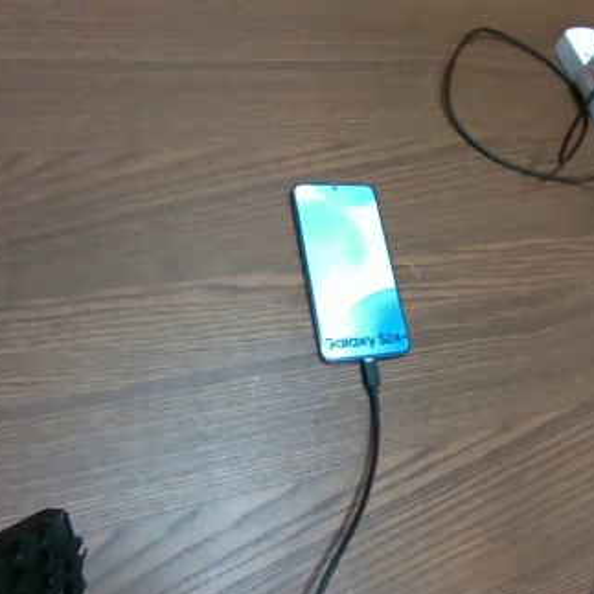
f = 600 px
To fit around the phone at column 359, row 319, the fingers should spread 0.075m.
